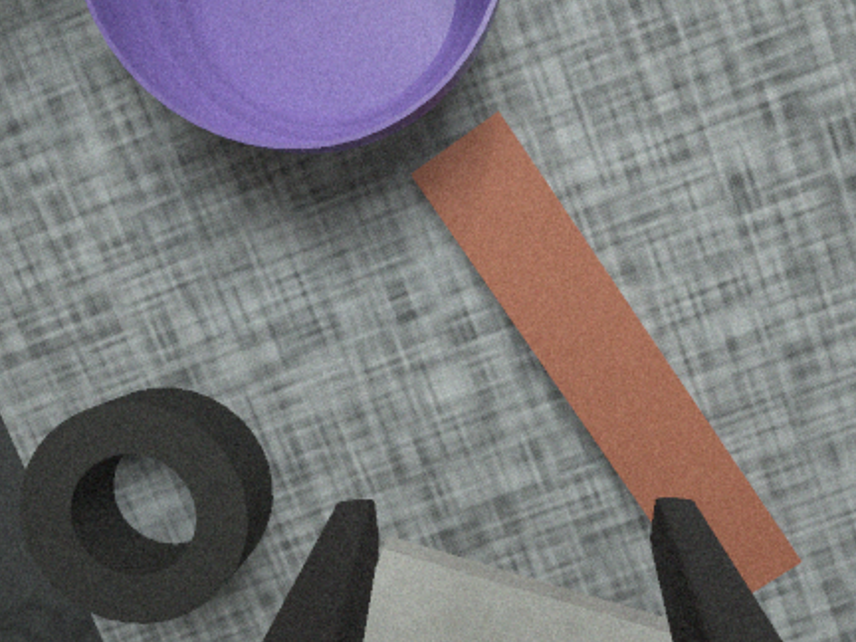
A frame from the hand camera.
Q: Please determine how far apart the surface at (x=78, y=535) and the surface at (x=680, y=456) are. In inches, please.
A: 6 in
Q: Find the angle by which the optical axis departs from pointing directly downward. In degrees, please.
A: 9°
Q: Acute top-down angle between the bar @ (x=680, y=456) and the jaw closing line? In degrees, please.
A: 56°
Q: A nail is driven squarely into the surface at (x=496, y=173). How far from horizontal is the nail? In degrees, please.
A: 90°
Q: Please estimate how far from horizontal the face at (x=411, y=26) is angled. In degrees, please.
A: 0°
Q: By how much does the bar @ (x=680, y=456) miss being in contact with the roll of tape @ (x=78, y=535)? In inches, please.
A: 3 in
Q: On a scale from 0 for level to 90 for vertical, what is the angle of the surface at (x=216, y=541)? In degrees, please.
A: 0°
